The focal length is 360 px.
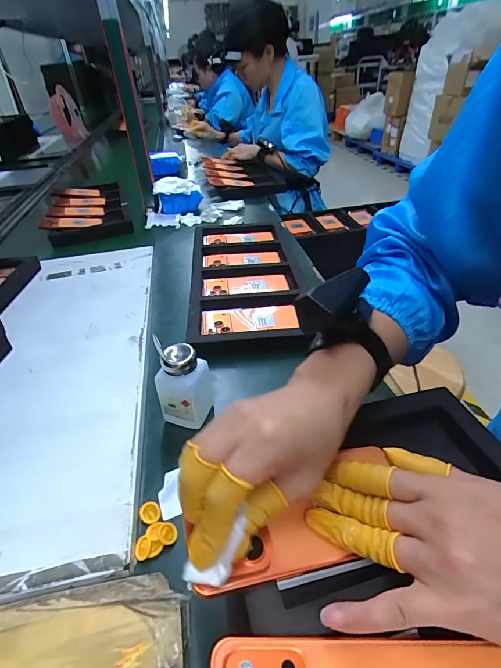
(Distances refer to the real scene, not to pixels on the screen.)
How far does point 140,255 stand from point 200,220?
279mm

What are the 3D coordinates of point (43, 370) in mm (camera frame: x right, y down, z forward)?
(-322, 57, 558)

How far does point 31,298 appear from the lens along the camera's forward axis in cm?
72.7

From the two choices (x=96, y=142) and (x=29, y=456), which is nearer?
(x=29, y=456)

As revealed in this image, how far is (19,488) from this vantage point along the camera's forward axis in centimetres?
39.9

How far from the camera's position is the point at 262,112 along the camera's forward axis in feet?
4.486

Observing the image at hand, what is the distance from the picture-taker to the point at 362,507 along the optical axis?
23.0 centimetres

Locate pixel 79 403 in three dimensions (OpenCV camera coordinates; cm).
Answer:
(-24.1, 9.9, 50.7)

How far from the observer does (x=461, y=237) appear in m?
0.276

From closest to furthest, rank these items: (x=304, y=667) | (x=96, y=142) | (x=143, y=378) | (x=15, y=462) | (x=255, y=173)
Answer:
(x=304, y=667) < (x=15, y=462) < (x=143, y=378) < (x=255, y=173) < (x=96, y=142)

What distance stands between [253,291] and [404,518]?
56.9 centimetres

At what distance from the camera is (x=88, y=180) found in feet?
5.831

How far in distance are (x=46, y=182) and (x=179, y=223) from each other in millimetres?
696

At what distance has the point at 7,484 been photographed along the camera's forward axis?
1.324 ft

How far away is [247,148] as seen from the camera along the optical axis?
4.514 feet

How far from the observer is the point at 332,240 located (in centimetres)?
118.7

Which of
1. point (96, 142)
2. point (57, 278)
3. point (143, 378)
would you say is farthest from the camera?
point (96, 142)

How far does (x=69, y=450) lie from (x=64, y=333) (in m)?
0.263

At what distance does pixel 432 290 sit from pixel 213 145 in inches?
68.10

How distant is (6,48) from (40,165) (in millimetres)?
872

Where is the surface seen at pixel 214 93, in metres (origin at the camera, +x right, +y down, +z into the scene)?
(-0.200, -1.346, 2.010)

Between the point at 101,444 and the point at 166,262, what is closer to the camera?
the point at 101,444

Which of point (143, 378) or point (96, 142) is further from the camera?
point (96, 142)
